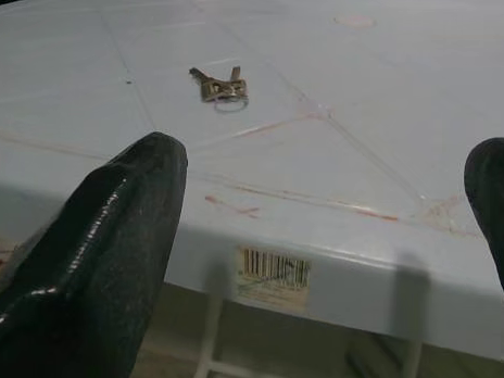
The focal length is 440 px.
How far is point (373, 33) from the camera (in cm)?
47.2
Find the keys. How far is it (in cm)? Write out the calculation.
Location: (223, 86)
Edge pixels: (199, 84), (246, 84)
Apparent size = 246 − 199 = 47 px
Actual size ≈ 3.2 cm
Depth = focal length × actual size ÷ apparent size = 440 × 3.2 ÷ 47 = 30.0 cm
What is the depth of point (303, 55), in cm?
38.5
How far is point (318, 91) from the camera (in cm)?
31.8
